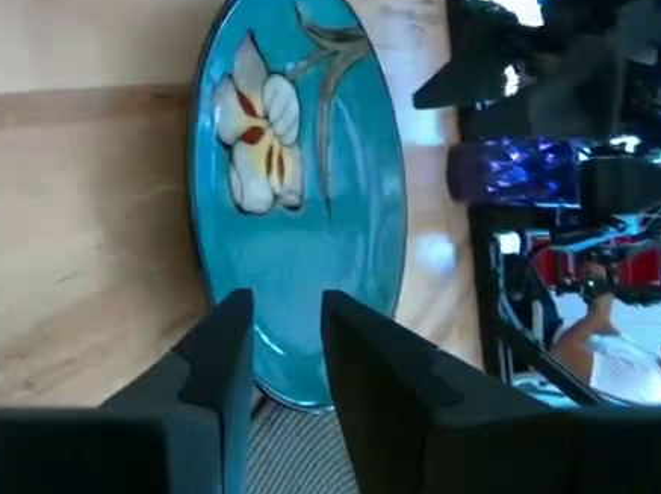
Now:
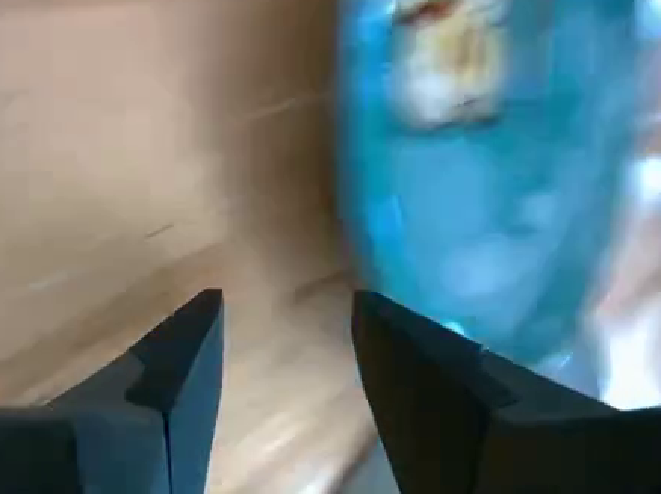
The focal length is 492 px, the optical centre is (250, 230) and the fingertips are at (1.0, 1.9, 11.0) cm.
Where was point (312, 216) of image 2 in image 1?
[179, 267]
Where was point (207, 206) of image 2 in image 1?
[99, 263]
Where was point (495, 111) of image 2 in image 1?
[297, 200]
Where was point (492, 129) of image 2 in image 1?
[299, 213]
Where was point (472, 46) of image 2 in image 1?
[274, 159]
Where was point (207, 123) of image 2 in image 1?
[99, 206]
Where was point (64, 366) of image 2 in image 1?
[1, 371]
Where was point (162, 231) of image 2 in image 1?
[68, 279]
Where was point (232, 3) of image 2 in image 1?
[118, 127]
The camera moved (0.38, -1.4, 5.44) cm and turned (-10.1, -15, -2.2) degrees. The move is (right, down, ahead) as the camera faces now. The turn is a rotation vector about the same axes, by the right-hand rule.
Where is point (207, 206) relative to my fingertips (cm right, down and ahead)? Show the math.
Same point in image 1: (99, 263)
Lens distortion: small
With the camera's turn undone = (99, 263) rotated by (10.1, 15, 2.2) degrees = (233, 173)
Disparity in y = 173 − 206 = -33 px
Pixels from centre = 173 − 230 = -57 px
Depth = (focal length × move down − pixels from centre × move ahead) / disparity = (492 × (-1.4) − (-57) × 5.44) / (-33) = (-688.8 − (-310.08)) / (-33) = -378.72 / (-33) = 11.5 cm
Right of the camera = (x − centre x) × depth / focal length = (207 − 250) × 11.5 / 492 = -1.0 cm
Down from the camera = (y − centre y) × depth / focal length = (206 − 230) × 11.5 / 492 = -0.6 cm
From the fingertips = (right, down, depth) − fingertips = (-1.0, -0.6, 11.5) − (1.0, 1.9, 11.0) = (-2.0, -2.5, 0.5) cm
Between the fingers? no
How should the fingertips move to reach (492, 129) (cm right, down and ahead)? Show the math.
Same point in image 1: (299, 213)
Lens distortion: small
With the camera's turn undone = (299, 213) rotated by (10.1, 15, 2.2) degrees = (441, 125)
Disparity in x = 441 − 492 = -51 px
Pixels from centre = 441 − 250 = 191 px
Depth = (focal length × move right − pixels from centre × move ahead) / disparity = (492 × 0.38 − 191 × 5.44) / (-51) = (186.96 − 1039.04) / (-51) = -852.08 / (-51) = 16.7 cm
Right of the camera = (x − centre x) × depth / focal length = (492 − 250) × 16.7 / 492 = 8.2 cm
Down from the camera = (y − centre y) × depth / focal length = (129 − 230) × 16.7 / 492 = -3.4 cm
From the fingertips = (right, down, depth) − fingertips = (8.2, -3.4, 16.7) − (1.0, 1.9, 11.0) = (7.2, -5.3, 5.7) cm
Between the fingers? no
